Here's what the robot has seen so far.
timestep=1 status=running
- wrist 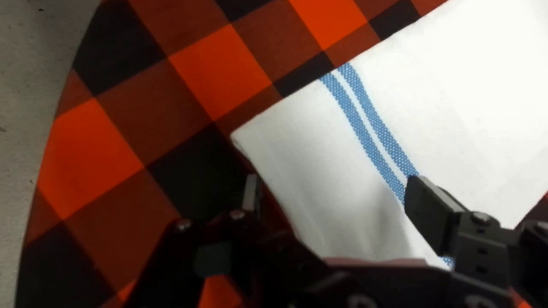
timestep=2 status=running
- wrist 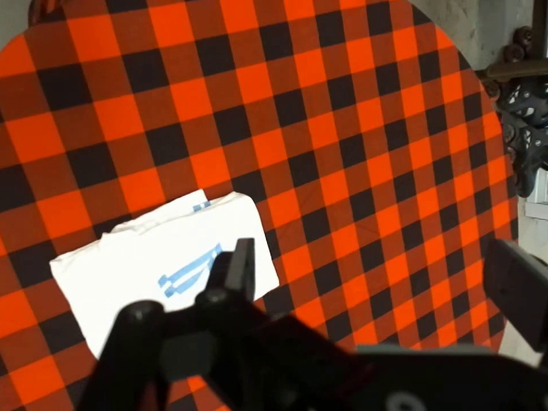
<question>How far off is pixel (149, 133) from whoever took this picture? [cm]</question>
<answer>The camera sees pixel (149, 133) at a depth of 45.8 cm.</answer>
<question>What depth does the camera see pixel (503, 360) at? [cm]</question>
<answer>The depth at pixel (503, 360) is 9.3 cm.</answer>
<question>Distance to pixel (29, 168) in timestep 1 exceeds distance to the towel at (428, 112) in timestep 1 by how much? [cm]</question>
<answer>The depth of pixel (29, 168) in timestep 1 minus the depth of the towel at (428, 112) in timestep 1 comes out to 56.9 cm.</answer>
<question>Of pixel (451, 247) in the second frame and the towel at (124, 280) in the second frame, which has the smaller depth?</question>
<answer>In the comparison between pixel (451, 247) in the second frame and the towel at (124, 280) in the second frame, the closer to the camera is the towel at (124, 280) in the second frame.</answer>
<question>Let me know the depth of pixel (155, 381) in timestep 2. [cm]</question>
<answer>The depth of pixel (155, 381) in timestep 2 is 8.9 cm.</answer>
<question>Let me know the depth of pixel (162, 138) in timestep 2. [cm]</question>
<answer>The distance from the camera to pixel (162, 138) in timestep 2 is 46.3 cm.</answer>
